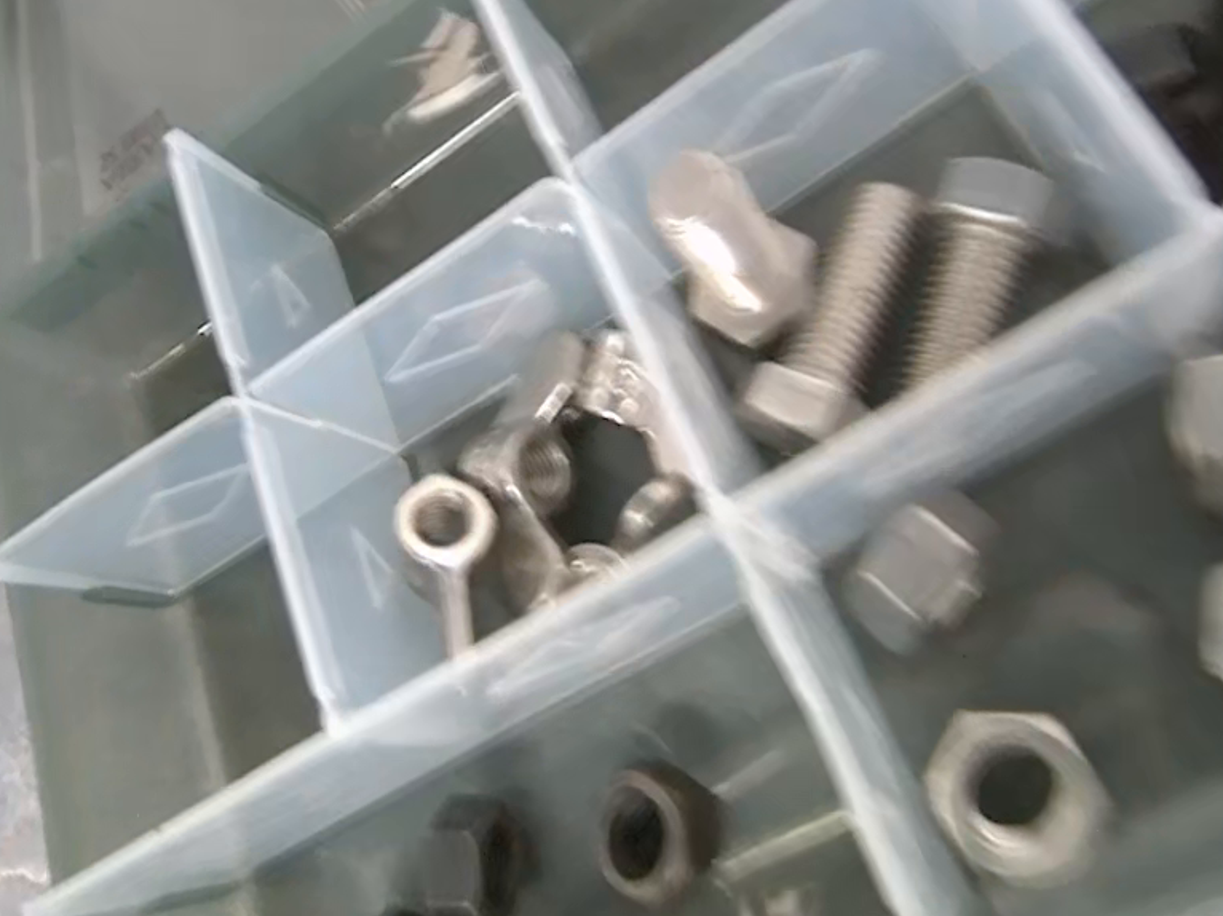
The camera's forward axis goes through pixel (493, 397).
### how far is the black nut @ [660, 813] from the camera along each axis (x right, y down, z forward)? give three numbers in centimetres.
(2.2, 7.6, 20.4)

